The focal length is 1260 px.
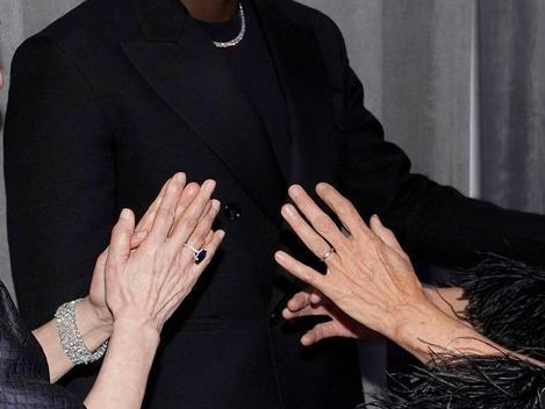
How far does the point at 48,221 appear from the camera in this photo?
5.69ft

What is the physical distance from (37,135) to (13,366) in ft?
1.79

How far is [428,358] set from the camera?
5.15 ft

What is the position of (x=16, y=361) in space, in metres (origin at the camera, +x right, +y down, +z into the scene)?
(-0.26, 0.16, 1.29)

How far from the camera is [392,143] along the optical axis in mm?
2270

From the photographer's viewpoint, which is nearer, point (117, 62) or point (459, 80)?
point (117, 62)

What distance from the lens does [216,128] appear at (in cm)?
185

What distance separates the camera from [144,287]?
1.46m

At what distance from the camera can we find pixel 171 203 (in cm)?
149

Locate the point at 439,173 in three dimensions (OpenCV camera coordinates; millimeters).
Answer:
(340, -63, 2557)

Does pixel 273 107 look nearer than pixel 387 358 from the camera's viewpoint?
Yes

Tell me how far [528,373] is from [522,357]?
0.11 metres

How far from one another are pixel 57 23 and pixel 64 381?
0.52 metres

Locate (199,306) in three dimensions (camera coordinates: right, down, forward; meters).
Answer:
(-0.11, 0.15, 1.88)

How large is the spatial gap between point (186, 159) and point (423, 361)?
1.59ft

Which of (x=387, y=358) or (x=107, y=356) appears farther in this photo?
(x=387, y=358)

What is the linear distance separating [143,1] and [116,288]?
571 millimetres

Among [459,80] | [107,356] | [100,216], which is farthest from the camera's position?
[459,80]

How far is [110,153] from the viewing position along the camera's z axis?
1793mm

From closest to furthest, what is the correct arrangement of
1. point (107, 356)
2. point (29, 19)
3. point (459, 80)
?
point (107, 356) < point (29, 19) < point (459, 80)

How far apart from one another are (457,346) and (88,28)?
2.32ft

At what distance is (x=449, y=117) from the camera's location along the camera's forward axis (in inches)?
99.6

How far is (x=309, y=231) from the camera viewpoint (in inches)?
65.5
